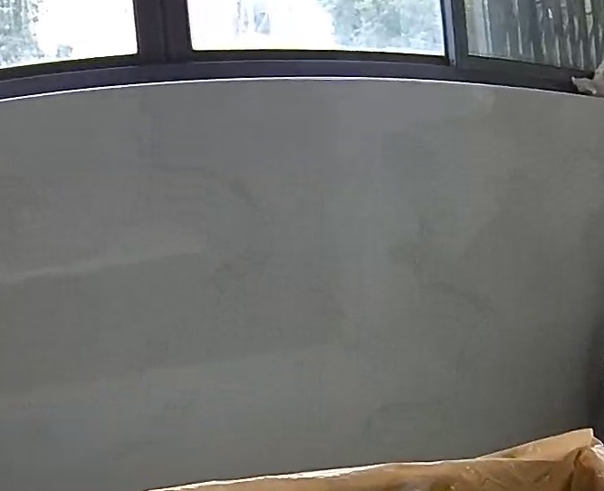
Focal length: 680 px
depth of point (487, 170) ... 1.6 meters
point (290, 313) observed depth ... 1.4 meters
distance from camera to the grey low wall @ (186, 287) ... 1.3 meters
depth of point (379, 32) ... 1.6 meters
